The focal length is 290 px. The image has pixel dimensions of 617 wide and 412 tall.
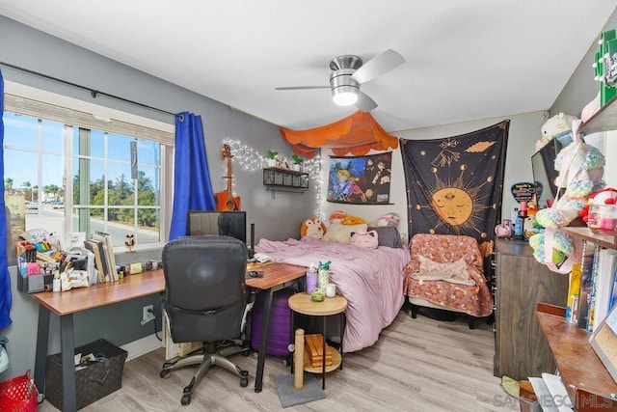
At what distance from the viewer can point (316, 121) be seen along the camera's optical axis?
12.0ft

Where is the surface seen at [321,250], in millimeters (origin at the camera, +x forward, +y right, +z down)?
(3285, 148, 504)

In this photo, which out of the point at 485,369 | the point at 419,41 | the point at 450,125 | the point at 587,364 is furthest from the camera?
the point at 450,125

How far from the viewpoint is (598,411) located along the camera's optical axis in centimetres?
65

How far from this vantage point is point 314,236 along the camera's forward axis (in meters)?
4.21

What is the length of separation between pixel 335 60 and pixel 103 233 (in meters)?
2.17

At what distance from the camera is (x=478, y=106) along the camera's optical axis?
10.1 ft

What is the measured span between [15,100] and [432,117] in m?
3.71

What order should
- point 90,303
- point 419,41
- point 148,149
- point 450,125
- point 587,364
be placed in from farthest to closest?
point 450,125 > point 148,149 > point 419,41 > point 90,303 > point 587,364

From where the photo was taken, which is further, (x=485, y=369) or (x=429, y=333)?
(x=429, y=333)

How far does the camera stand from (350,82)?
213 centimetres

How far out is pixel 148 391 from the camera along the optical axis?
6.31 feet

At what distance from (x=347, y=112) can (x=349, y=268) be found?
1.81 m

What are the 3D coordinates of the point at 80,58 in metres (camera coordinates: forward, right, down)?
(2.07, -1.63, -1.06)

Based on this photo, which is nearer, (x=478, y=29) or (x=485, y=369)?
(x=478, y=29)

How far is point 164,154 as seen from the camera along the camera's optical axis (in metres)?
2.73

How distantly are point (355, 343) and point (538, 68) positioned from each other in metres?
2.56

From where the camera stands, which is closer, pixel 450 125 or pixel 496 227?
pixel 496 227

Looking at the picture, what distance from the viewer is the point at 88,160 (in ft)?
7.34

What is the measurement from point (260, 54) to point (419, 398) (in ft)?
8.42

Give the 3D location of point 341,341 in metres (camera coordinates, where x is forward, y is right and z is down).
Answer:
(2.22, 0.25, 1.03)

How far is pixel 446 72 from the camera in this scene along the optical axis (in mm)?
2312

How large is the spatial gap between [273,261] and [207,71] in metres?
1.73
